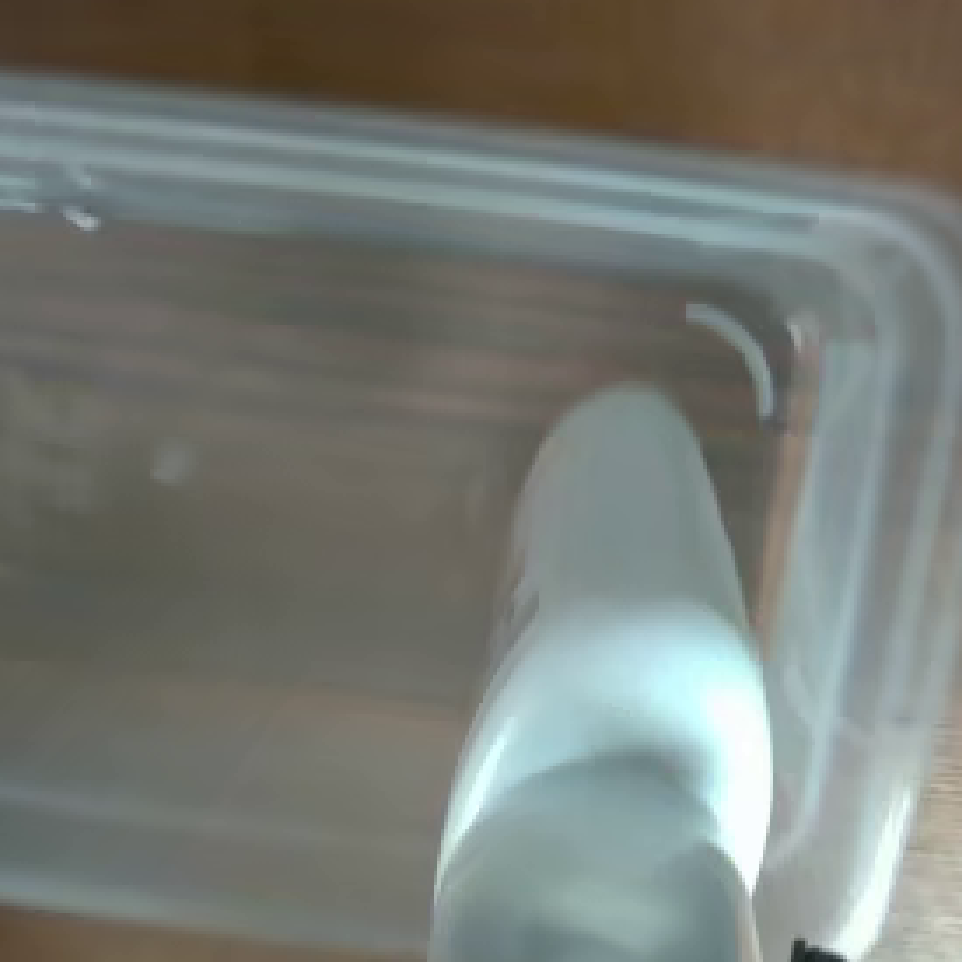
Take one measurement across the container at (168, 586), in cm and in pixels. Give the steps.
Physical span: about 21.3 cm
Opposite edges: (131, 915), (224, 98)
Apparent span = sqrt((224 - 131)^2 + (915 - 98)^2) = 822 px
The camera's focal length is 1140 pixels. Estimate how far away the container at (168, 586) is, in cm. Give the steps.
Depth = focal length * physical span / apparent span = 1140 * 21.3 / 822 = 29.5 cm
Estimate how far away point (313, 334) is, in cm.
27.4
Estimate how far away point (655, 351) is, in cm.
27.0
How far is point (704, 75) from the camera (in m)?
0.26
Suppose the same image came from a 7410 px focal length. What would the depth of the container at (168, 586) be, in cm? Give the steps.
Depth = focal length * physical span / apparent span = 7410 * 21.3 / 822 = 192.0 cm
